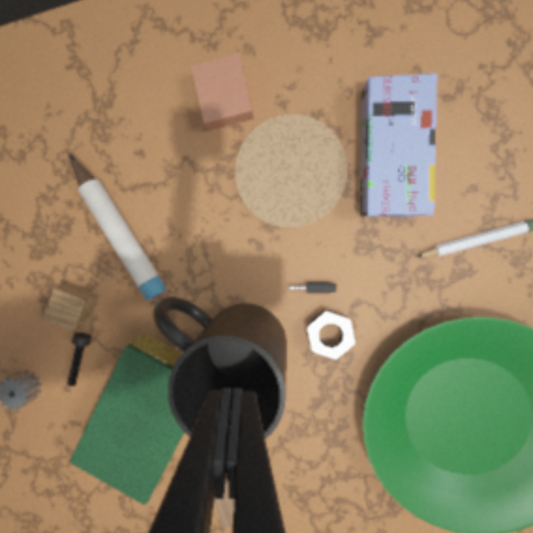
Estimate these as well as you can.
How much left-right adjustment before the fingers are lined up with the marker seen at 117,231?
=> For the marker seen at 117,231: 10.7 cm to the left.
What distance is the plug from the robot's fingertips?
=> 19.3 cm, roughly.
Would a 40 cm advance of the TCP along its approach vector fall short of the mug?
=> no
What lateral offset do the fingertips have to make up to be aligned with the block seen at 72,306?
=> 14.3 cm to the left.
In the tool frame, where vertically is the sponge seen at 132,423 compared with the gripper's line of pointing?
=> Go 14.8 cm down.
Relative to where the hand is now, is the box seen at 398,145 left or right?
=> The box seen at 398,145? right.
